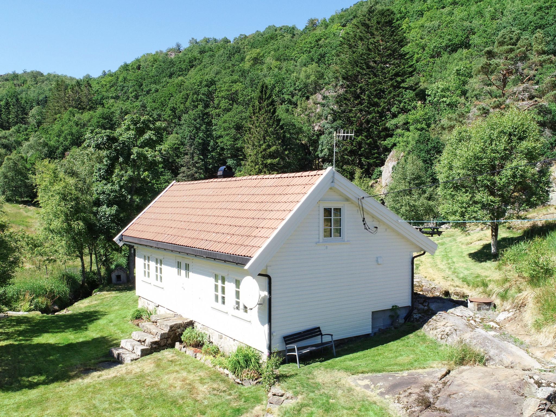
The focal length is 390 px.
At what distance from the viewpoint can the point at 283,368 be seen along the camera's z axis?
9.92m

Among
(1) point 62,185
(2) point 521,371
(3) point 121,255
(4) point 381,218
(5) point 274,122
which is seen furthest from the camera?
(5) point 274,122

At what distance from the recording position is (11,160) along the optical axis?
216 ft

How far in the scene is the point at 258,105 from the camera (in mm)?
50188

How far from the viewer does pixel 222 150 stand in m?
62.1

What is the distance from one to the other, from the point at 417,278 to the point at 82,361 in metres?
16.1

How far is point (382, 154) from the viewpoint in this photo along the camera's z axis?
1873 inches

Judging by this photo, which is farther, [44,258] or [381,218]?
[44,258]

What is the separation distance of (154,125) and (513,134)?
2309cm

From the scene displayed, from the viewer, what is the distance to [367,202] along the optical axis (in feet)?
38.3

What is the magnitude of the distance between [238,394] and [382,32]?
53.6 metres

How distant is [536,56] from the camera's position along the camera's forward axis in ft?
121

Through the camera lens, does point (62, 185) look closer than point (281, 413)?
No

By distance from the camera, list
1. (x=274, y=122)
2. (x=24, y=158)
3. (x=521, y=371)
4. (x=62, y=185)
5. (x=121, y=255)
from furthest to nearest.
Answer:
(x=24, y=158), (x=274, y=122), (x=121, y=255), (x=62, y=185), (x=521, y=371)

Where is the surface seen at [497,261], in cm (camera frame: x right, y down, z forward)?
(1220, 292, 2172)

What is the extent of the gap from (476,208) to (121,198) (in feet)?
70.9

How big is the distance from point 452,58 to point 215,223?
54.7 metres

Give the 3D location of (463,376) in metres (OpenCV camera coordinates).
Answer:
(3.98, 3.61, 8.38)

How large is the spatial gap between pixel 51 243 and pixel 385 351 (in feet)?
72.8

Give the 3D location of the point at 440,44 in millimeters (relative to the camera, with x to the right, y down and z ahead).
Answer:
(24858, -25108, 59969)

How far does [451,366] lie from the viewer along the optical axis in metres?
9.07

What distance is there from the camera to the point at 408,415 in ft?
23.6

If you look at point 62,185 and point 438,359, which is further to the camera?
point 62,185
